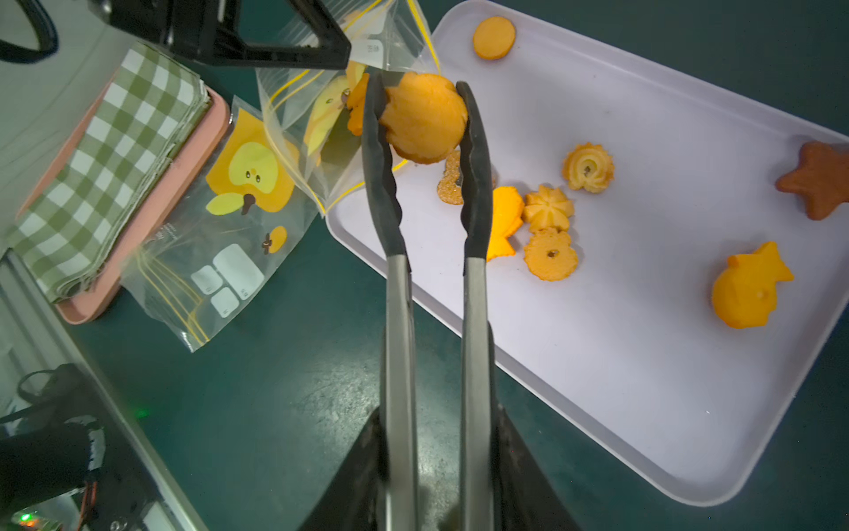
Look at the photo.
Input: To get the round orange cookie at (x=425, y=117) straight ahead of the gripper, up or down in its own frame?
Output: Up.
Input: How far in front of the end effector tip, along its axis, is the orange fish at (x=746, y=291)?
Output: 11.5 centimeters.
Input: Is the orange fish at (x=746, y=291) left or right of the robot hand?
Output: Right.
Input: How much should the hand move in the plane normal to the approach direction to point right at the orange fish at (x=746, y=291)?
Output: Right 21.5 centimeters, down 2.4 centimeters.
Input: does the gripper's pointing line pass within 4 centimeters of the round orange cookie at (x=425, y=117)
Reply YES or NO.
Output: NO.
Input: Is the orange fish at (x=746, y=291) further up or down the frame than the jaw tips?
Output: Up.
